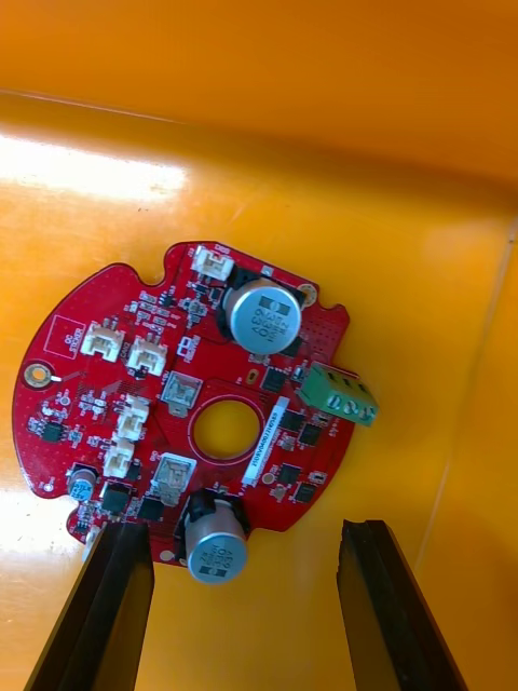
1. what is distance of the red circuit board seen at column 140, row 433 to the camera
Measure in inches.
4.1 inches
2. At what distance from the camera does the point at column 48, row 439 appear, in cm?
10.6 centimetres
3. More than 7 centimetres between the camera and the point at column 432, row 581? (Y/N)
Y
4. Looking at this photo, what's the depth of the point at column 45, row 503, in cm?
12.4 centimetres
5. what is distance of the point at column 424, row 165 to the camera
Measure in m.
0.107 metres
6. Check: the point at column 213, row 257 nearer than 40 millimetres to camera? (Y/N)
N
